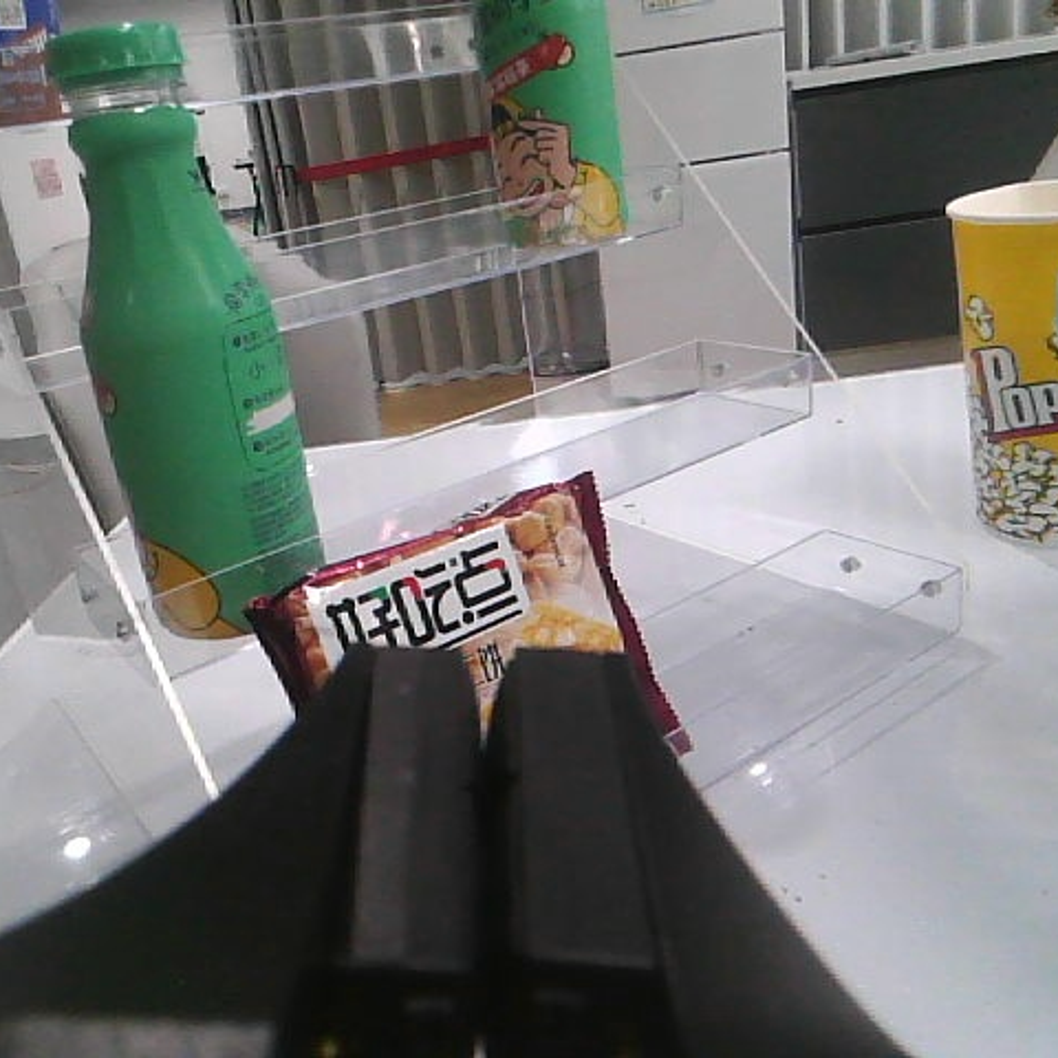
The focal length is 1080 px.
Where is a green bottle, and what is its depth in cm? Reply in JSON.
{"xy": [181, 340], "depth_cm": 35.5}
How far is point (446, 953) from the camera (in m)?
0.07
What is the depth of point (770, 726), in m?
0.46
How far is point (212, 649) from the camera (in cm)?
38.6
